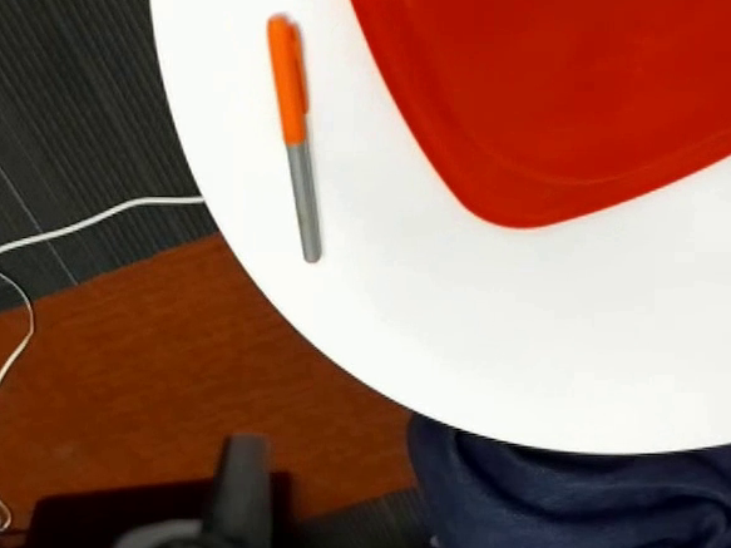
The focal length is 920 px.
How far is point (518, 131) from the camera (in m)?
0.500
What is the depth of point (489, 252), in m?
0.562
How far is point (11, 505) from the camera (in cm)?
162.3
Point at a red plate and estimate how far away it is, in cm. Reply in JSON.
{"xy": [603, 44], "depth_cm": 47.3}
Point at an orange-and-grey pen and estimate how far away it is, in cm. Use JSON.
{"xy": [280, 28], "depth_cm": 47.1}
